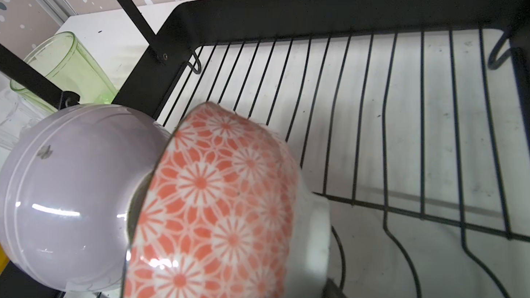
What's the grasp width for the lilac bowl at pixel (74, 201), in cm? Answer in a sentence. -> The width across the lilac bowl at pixel (74, 201) works out to 6.9 cm.
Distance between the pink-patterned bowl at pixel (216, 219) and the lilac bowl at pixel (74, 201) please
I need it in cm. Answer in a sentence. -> Going straight from the pink-patterned bowl at pixel (216, 219) to the lilac bowl at pixel (74, 201) covers 8.2 cm.
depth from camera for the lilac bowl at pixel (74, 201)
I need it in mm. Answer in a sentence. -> The camera is separated from the lilac bowl at pixel (74, 201) by 114 mm.
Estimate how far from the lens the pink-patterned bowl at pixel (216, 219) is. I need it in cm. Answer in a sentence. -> Measured from the camera, the pink-patterned bowl at pixel (216, 219) is 6.9 cm away.
